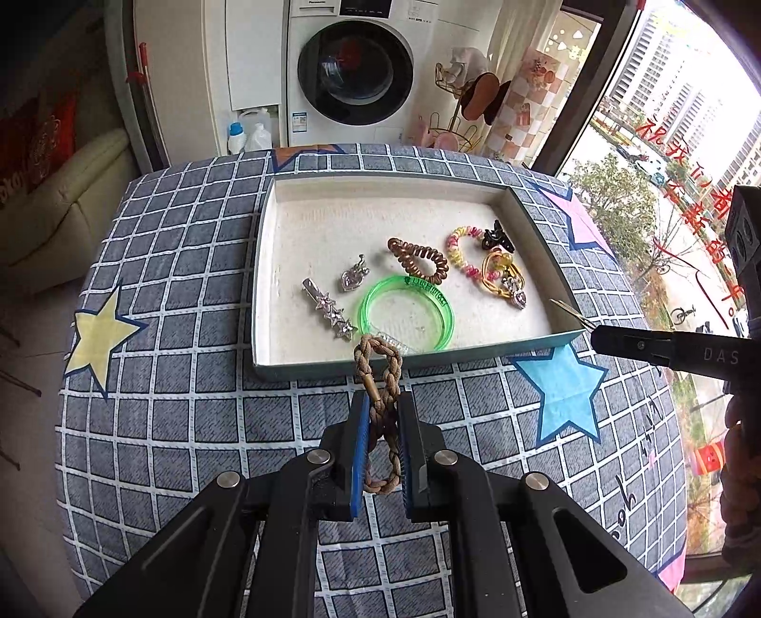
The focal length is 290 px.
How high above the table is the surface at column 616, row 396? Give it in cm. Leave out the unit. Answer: 0.0
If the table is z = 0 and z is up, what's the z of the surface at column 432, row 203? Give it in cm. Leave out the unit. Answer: 0.0
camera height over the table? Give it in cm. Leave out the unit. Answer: 21.6
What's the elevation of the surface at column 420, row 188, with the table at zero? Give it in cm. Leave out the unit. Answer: 1.5
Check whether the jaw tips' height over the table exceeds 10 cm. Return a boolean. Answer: false
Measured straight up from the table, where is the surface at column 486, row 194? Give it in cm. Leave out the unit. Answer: 1.5
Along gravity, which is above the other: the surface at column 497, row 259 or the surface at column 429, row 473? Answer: surface at column 429, row 473
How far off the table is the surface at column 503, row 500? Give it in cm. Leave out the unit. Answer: 14.7
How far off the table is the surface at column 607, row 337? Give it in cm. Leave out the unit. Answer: 10.4
